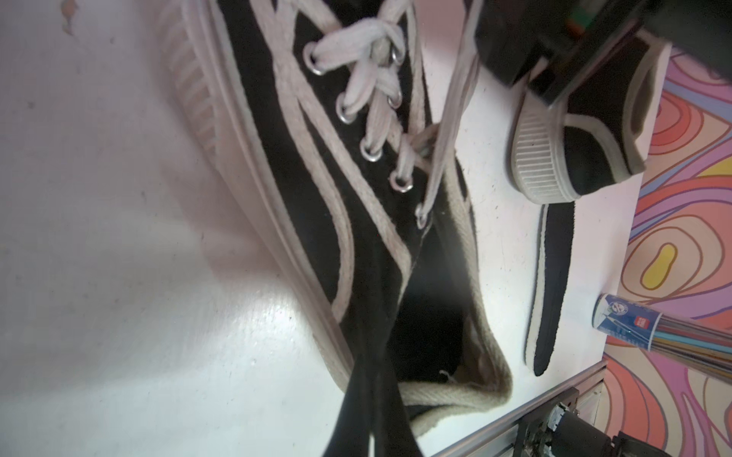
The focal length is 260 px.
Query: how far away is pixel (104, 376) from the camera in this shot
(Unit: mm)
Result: 99
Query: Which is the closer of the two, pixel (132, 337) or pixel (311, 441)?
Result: pixel (132, 337)
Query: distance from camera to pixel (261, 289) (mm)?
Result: 127
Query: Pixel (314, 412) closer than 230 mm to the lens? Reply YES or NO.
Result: YES
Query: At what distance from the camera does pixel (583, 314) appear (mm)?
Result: 423
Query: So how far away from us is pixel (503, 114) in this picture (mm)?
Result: 219
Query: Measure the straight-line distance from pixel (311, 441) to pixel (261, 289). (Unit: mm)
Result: 101
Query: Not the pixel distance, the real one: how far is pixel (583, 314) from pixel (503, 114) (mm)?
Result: 390
